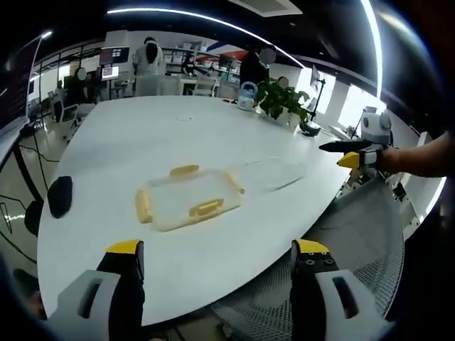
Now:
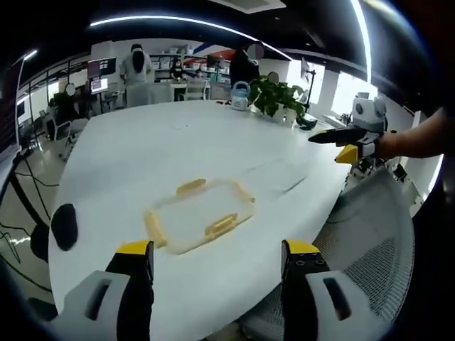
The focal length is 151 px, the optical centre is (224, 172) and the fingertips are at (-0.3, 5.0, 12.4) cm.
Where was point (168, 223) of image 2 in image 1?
[157, 202]
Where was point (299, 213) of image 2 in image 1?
[288, 211]
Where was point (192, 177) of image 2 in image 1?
[186, 163]
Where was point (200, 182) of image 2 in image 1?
[193, 168]
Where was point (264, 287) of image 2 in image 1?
[243, 276]
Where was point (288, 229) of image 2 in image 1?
[277, 225]
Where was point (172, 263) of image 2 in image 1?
[156, 239]
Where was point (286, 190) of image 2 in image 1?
[279, 188]
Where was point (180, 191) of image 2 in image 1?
[173, 174]
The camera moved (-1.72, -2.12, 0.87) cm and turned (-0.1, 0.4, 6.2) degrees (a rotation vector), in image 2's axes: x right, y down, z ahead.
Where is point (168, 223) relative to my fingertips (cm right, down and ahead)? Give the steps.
Match in image 1: (157, 202)
Lens distortion: too large to triangulate
Estimated depth ≈ 22.5 cm
Right of the camera ≈ -9.0 cm
Down from the camera ≈ 8.3 cm
From the fingertips = (right, down, depth) − fingertips = (-9.0, 8.3, 22.5) − (-0.3, 5.0, 12.4) = (-8.7, 3.3, 10.1) cm
Between the fingers? no
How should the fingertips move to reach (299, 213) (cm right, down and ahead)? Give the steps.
Match in image 1: (288, 211)
Lens distortion: too large to triangulate
Estimated depth ≈ 27.7 cm
Right of the camera ≈ 15.7 cm
Down from the camera ≈ 8.5 cm
From the fingertips = (right, down, depth) − fingertips = (15.7, 8.5, 27.7) − (-0.3, 5.0, 12.4) = (16.0, 3.5, 15.3) cm
Between the fingers? no
